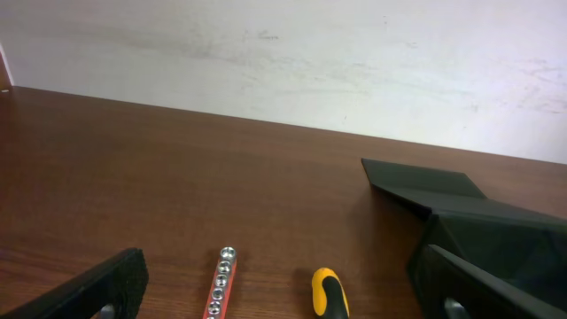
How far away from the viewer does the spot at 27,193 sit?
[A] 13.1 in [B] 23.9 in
[A] 13.1 in
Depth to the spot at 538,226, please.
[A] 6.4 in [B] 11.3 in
[B] 11.3 in
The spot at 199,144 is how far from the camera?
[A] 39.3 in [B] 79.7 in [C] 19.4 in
[C] 19.4 in
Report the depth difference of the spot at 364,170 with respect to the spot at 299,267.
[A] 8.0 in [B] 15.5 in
[A] 8.0 in
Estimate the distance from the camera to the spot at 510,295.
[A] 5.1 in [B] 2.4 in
[B] 2.4 in
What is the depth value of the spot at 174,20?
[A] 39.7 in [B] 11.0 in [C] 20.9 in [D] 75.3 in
[C] 20.9 in
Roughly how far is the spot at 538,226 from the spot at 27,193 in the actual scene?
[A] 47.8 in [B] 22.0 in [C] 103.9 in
[B] 22.0 in
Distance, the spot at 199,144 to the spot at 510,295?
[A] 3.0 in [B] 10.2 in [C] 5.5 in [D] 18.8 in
[D] 18.8 in
